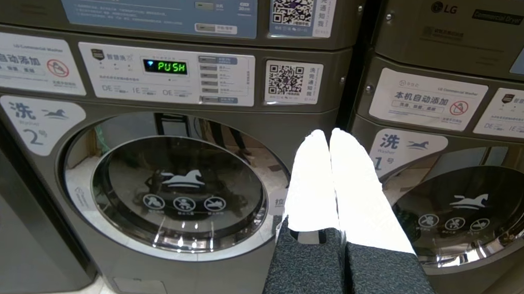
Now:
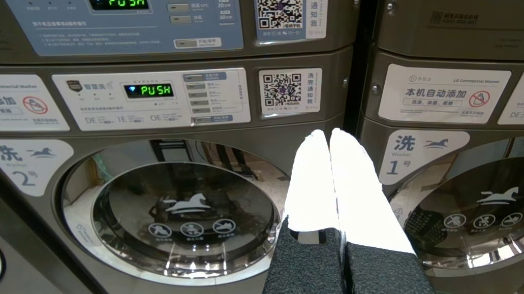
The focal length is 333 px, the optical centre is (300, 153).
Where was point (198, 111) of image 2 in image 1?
[207, 91]
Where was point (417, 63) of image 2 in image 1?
[407, 70]
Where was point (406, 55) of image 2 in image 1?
[398, 61]
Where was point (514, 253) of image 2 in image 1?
[480, 257]
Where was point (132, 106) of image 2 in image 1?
[148, 79]
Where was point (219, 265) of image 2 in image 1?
[206, 243]
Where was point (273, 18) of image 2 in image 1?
[286, 14]
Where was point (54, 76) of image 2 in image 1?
[80, 44]
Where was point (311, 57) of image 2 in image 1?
[314, 54]
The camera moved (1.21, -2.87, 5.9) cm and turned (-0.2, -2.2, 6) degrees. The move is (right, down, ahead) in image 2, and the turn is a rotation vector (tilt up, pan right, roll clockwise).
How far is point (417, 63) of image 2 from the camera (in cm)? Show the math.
Same point in image 1: (407, 70)
Lens distortion: small
With the camera's turn undone = (407, 70) rotated by (0.2, 2.2, -6) degrees = (412, 56)
Disparity in y = 56 − 63 = -7 px, too small to triangulate
Depth by eye ≈ 51.4 cm
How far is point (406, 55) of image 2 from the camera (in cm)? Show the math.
Same point in image 1: (398, 61)
Lens distortion: small
With the camera's turn undone = (398, 61) rotated by (0.2, 2.2, -6) degrees = (402, 48)
Disparity in y = 48 − 55 = -7 px, too small to triangulate
Depth by eye ≈ 51.2 cm
